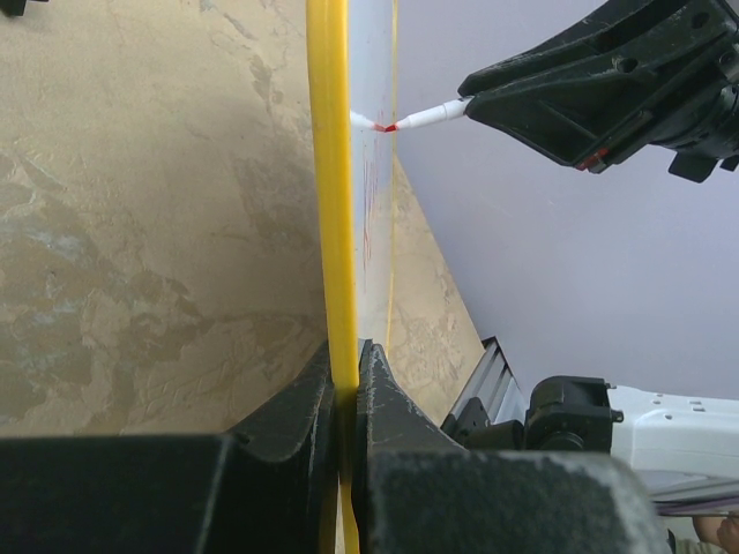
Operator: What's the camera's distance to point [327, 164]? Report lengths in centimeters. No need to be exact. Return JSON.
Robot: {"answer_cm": 8}
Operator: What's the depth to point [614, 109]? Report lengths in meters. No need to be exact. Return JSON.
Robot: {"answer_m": 0.24}
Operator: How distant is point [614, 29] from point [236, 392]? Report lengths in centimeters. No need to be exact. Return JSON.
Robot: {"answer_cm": 29}
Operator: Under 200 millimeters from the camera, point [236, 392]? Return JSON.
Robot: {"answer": false}
